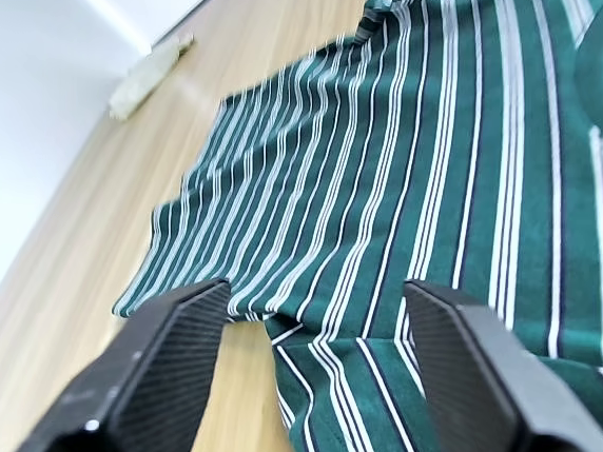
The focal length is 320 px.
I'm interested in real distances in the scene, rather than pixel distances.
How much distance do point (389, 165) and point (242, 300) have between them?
0.134 m

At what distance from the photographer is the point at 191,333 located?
7.4 centimetres

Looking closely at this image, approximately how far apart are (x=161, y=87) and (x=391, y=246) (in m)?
0.643

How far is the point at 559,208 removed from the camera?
14.0cm

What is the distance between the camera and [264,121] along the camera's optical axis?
0.346m

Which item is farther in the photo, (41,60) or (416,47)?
(41,60)

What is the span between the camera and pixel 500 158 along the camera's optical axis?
0.549 feet

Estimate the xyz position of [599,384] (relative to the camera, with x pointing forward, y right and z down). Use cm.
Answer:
(10.2, 10.2, 5.4)

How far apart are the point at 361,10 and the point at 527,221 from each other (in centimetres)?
29.2

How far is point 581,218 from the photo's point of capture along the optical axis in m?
0.134

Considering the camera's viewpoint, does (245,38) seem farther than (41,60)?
No

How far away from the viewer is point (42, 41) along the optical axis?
722 mm

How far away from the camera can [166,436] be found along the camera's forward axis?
6.1cm

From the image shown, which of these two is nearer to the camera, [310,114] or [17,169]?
[310,114]

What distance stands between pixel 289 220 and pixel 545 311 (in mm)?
165

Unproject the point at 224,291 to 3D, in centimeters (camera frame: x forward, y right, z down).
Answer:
(9.5, -2.3, 2.0)

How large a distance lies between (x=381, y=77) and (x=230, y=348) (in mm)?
233

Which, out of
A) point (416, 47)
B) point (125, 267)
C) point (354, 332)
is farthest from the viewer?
point (125, 267)

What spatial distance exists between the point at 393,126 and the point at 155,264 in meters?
0.258

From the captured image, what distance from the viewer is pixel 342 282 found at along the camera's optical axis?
0.591 feet

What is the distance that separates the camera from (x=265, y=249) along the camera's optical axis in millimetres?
242

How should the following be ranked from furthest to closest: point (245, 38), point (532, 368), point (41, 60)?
1. point (41, 60)
2. point (245, 38)
3. point (532, 368)

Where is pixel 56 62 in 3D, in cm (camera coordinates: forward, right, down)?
(74.0, -53.6, -35.6)
